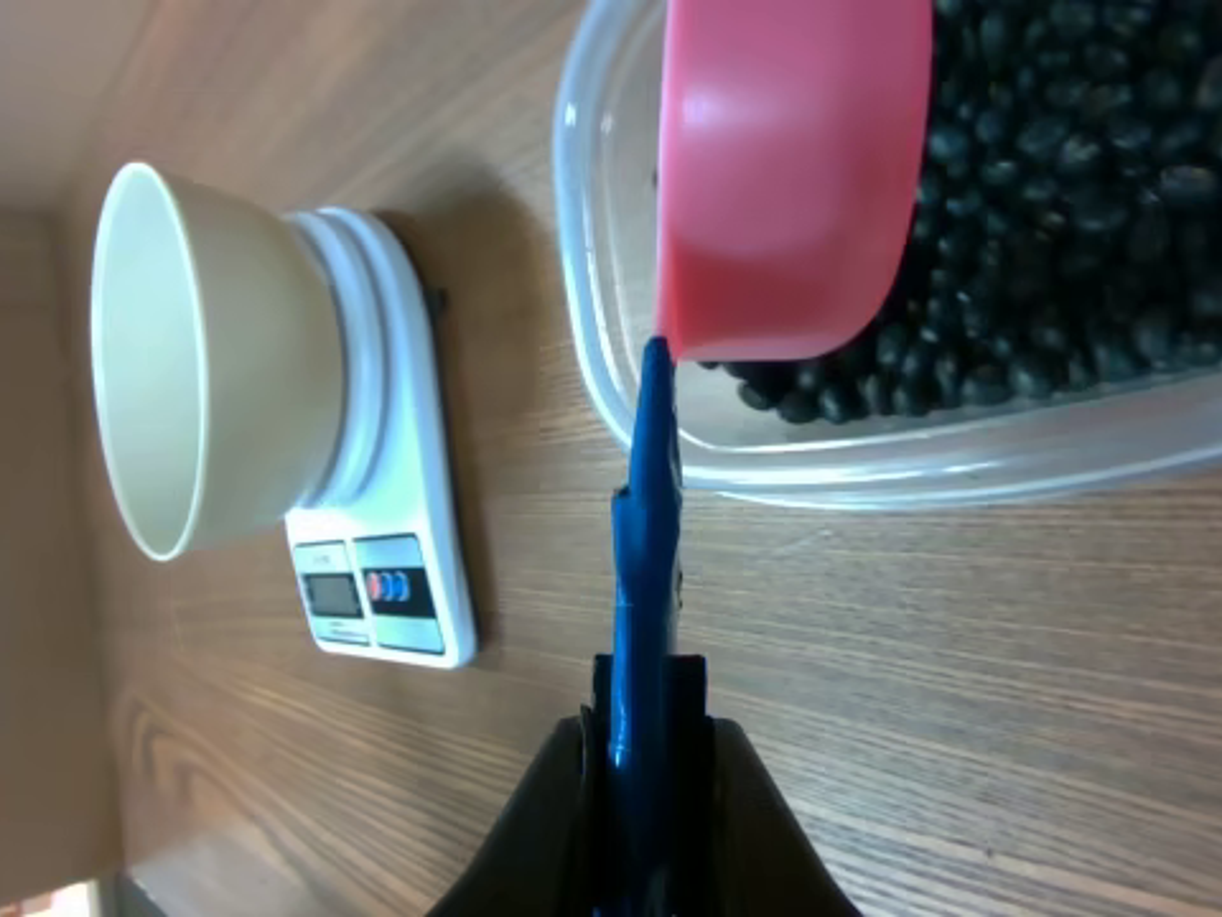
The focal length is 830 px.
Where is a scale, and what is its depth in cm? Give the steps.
Pixel: (370, 526)
Edges: (327, 208), (391, 657)
Span in pixels = √((391 - 327)² + (657 - 208)²) = 454 px
True span ≈ 21.0 cm
Distance = focal length × true span / span in pixels = 830 × 21.0 / 454 = 38.4 cm
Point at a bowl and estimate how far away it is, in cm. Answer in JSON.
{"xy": [1167, 424], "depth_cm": 11.4}
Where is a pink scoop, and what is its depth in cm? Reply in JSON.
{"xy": [795, 75], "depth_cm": 11.7}
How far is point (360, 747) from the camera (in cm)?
46.7
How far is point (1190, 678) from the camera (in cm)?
17.3
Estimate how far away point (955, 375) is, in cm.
16.7
